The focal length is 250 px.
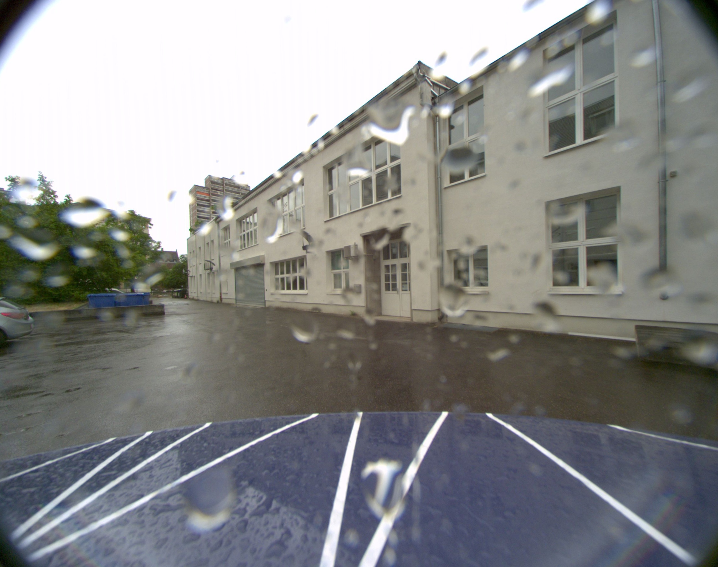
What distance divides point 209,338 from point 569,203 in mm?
10988

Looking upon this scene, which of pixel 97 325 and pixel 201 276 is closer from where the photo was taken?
pixel 97 325

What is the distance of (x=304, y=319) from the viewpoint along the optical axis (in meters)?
11.5

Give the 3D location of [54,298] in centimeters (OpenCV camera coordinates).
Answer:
(-2014, 81, 1662)

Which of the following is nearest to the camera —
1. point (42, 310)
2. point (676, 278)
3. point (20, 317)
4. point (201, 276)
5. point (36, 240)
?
point (676, 278)

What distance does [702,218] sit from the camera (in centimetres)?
478

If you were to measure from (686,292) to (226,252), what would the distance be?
29.4 metres

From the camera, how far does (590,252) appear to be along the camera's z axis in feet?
20.3

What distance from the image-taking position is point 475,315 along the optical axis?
313 inches

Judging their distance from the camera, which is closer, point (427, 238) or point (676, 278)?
point (676, 278)

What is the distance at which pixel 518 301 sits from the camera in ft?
23.1

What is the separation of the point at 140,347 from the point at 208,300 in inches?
986

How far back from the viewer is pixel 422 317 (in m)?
8.75

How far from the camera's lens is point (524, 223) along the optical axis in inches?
271

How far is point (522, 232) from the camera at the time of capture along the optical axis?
6.91 m

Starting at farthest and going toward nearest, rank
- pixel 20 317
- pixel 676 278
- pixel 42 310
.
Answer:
pixel 42 310, pixel 20 317, pixel 676 278

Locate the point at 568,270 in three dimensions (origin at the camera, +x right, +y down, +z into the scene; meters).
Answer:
(6.82, -0.51, 8.28)

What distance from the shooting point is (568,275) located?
325 inches

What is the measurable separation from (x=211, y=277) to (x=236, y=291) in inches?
314

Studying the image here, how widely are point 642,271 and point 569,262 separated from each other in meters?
1.43

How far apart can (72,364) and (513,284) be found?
1123cm

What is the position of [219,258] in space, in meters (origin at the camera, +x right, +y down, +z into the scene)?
(-15.82, -3.17, 28.25)
